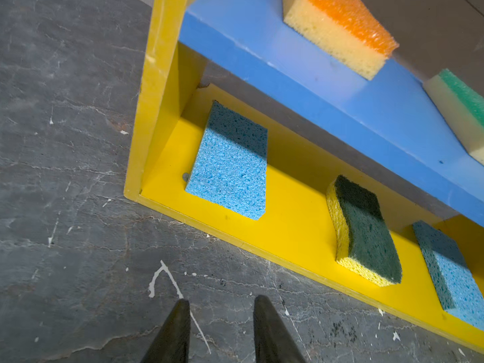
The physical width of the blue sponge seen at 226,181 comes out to 0.075 m.
